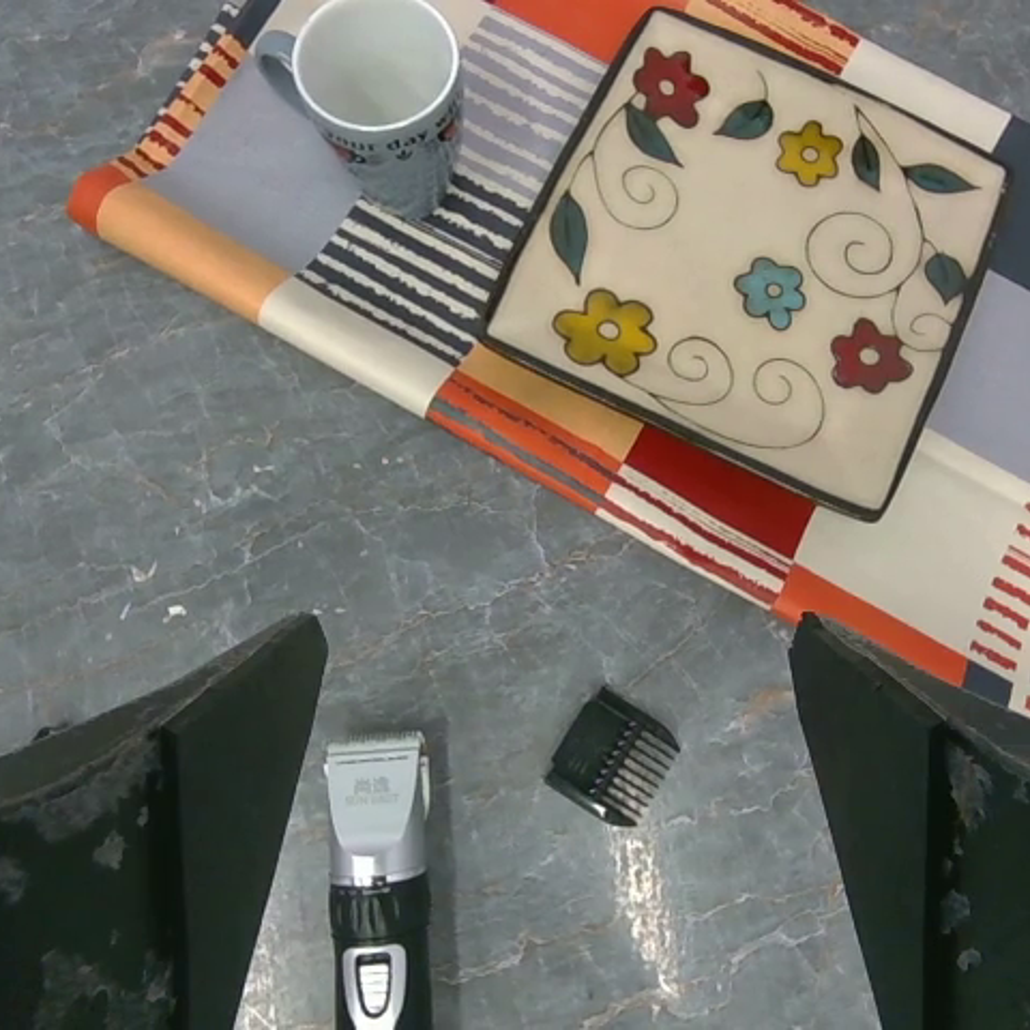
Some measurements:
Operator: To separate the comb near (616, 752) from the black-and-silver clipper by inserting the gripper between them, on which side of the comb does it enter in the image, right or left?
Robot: Left.
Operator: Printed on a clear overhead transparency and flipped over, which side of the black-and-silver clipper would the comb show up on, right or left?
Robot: Left.
